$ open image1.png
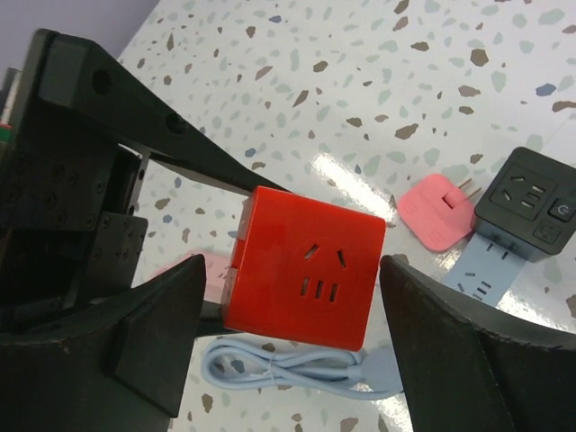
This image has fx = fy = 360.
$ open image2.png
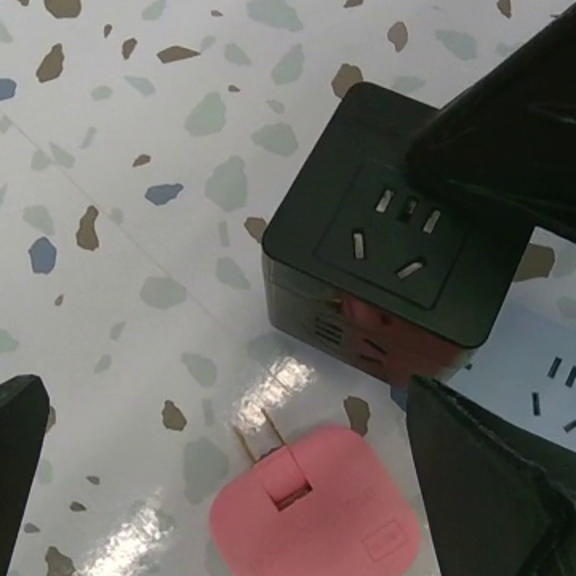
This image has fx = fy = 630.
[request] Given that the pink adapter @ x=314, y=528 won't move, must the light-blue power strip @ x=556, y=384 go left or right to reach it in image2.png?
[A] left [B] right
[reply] A
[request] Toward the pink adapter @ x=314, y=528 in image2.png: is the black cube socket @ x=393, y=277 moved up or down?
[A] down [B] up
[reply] A
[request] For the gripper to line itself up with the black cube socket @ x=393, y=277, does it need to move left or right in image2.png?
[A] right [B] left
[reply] A
